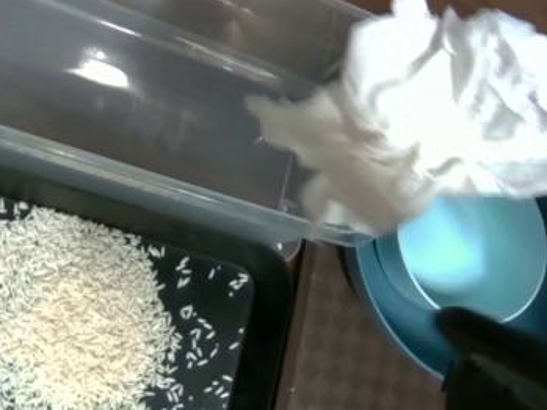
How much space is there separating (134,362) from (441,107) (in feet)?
0.74

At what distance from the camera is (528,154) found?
0.18m

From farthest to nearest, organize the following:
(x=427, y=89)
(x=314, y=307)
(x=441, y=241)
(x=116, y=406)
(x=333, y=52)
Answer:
(x=441, y=241) > (x=314, y=307) > (x=333, y=52) > (x=116, y=406) > (x=427, y=89)

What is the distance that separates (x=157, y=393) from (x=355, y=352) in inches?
5.48

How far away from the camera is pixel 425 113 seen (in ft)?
0.59

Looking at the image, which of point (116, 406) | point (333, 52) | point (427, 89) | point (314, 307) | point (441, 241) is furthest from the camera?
point (441, 241)

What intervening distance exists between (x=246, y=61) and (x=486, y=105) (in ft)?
0.71

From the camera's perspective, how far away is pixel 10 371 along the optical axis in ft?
0.90

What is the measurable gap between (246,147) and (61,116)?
0.12 metres

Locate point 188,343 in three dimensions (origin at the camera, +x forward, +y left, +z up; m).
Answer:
(0.316, 0.054, -0.087)

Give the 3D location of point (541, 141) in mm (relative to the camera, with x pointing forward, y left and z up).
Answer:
(179, -88, 21)

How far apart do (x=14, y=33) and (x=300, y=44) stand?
18.5cm

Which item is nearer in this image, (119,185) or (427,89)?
(427,89)

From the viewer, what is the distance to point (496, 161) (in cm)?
18.6

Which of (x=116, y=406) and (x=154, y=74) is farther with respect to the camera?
(x=154, y=74)

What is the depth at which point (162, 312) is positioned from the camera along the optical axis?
31.3 cm

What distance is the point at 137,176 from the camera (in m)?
0.22

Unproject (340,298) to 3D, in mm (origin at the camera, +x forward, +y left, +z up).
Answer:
(365, -46, -65)

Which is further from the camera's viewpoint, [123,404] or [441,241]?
[441,241]

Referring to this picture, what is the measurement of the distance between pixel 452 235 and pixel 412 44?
0.25m

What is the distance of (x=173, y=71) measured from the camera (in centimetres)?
34.7

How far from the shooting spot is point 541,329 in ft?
1.26

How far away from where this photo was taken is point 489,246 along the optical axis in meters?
0.40
